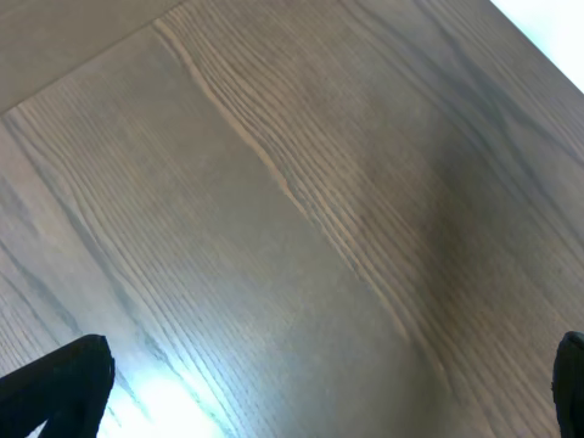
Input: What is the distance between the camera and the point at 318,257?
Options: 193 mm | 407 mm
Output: 407 mm
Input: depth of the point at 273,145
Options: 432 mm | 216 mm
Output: 432 mm
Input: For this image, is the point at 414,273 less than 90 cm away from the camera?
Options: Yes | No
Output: Yes
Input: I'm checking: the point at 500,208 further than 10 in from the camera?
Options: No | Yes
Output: Yes
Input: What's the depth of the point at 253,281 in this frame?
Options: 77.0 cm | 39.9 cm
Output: 39.9 cm
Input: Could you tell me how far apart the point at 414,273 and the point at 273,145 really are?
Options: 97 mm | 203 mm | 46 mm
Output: 203 mm
